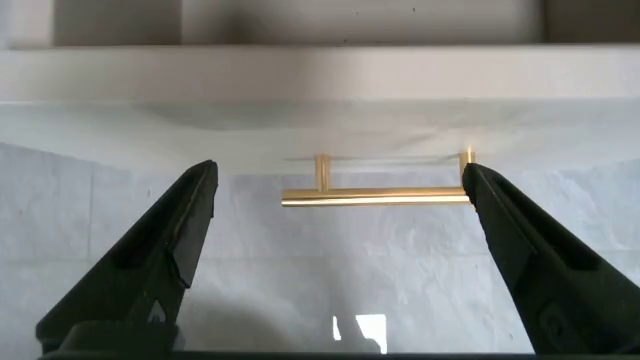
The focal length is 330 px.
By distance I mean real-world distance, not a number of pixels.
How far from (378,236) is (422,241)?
89 millimetres

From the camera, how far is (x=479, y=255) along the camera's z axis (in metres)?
0.650

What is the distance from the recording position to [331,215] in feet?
2.217

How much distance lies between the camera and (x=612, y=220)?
2.249 feet

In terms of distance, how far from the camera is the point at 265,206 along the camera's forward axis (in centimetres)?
67.1

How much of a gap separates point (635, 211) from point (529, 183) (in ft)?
0.786

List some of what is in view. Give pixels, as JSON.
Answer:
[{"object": "handle", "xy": [375, 198]}]

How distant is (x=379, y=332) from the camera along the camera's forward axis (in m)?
0.666

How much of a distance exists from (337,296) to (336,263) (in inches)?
2.66

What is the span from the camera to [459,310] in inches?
25.46

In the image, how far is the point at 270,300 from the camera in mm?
675

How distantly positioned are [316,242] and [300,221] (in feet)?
0.180

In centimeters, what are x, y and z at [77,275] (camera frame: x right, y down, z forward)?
(-47.8, 19.1, 65.0)

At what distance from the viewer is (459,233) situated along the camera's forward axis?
0.653 meters

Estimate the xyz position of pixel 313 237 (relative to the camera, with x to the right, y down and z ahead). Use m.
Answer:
(-0.007, 0.120, 0.684)
